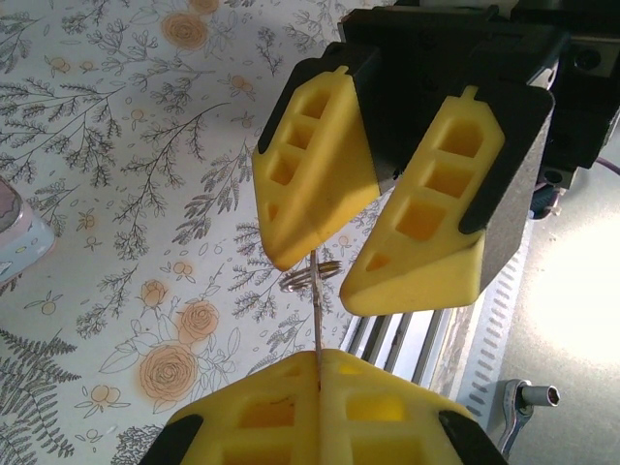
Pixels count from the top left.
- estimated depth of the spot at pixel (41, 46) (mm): 293
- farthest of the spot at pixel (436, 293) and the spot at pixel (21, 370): spot at pixel (21, 370)
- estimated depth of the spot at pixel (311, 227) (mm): 124
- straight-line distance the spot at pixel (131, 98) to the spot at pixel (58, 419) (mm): 240
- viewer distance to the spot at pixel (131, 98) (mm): 307
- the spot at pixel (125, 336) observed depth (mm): 263
